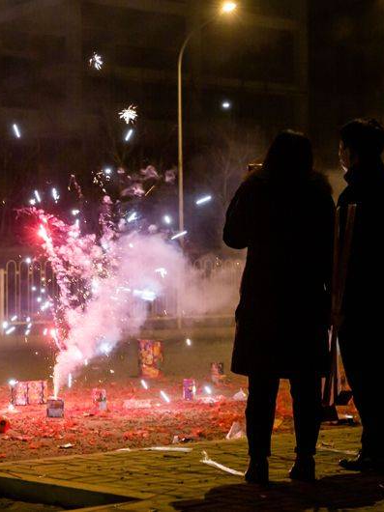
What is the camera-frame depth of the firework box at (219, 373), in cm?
1150.0
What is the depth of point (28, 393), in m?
9.45
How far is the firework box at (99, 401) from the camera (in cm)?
916.4
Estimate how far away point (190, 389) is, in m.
10.08
